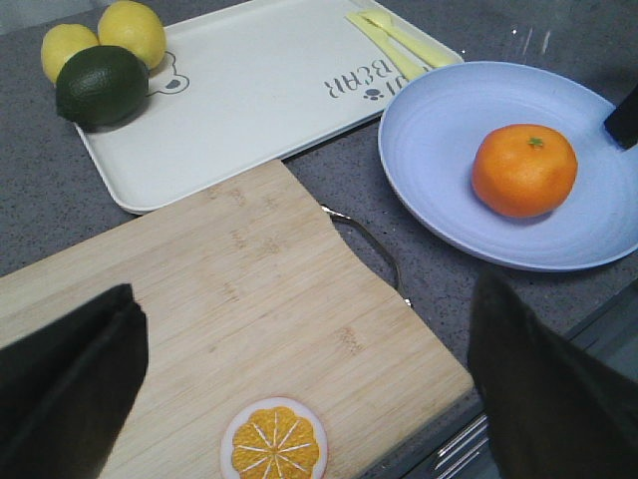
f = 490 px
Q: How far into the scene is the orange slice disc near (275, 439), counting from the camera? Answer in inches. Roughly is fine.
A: 11 inches.
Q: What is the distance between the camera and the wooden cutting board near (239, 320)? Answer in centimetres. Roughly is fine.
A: 32 centimetres.
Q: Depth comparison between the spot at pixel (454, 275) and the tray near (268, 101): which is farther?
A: The tray near (268, 101).
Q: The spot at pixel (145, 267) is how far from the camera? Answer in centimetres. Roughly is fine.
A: 35 centimetres.
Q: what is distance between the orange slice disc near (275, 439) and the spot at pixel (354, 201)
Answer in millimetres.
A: 202 millimetres.
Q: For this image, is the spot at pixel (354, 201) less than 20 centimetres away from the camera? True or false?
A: False.
